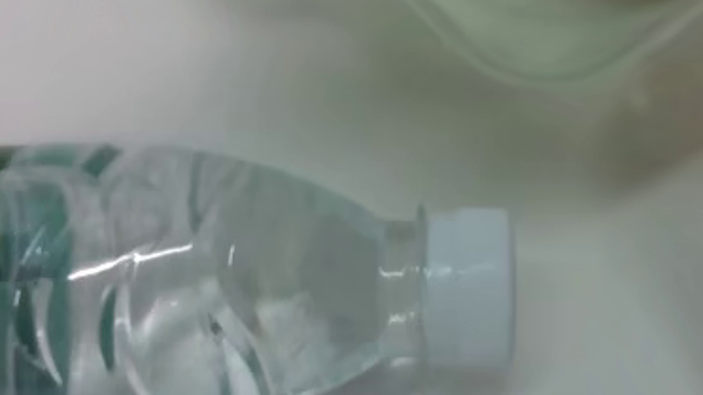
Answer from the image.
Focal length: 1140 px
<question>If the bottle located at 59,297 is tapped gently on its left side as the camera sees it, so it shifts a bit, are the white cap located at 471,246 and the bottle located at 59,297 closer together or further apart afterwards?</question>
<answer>Closer together.</answer>
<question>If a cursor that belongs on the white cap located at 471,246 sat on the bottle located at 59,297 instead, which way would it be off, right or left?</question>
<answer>Left.</answer>
